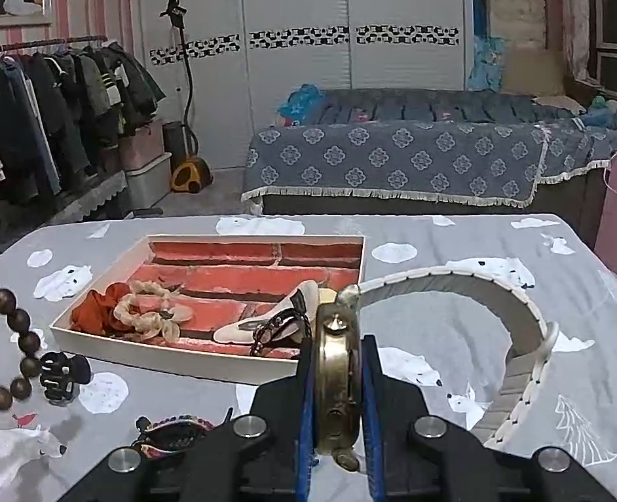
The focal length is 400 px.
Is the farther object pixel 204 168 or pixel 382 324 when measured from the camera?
pixel 204 168

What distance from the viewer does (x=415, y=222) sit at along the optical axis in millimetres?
615

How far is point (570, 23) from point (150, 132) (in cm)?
359.4

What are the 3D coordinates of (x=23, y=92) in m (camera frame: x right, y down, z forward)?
(-1.347, -0.732, 1.443)

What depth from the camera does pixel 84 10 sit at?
2393 mm

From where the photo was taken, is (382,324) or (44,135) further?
(44,135)

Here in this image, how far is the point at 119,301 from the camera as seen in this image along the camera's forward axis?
426 millimetres

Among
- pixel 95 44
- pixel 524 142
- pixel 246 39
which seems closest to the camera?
pixel 524 142

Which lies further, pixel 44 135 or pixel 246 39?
pixel 246 39

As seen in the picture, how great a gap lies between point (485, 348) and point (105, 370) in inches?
14.91

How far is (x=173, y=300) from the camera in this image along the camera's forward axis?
46.5cm

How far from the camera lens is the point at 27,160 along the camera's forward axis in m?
1.517

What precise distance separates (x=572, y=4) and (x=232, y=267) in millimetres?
3513

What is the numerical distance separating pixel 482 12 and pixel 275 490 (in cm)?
395.1

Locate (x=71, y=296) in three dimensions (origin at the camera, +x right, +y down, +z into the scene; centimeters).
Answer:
(-33.6, 6.4, 50.1)

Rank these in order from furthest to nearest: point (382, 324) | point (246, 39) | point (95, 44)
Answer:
point (246, 39)
point (95, 44)
point (382, 324)

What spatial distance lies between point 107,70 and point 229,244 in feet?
7.180

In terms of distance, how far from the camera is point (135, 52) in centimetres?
325.9

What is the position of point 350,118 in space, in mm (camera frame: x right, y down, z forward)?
(276, -882, 2596)

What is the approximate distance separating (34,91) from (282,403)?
213.7 cm

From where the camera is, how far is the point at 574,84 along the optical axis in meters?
2.682

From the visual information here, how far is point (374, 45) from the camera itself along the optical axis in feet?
10.334

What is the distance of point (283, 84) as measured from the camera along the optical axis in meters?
3.375
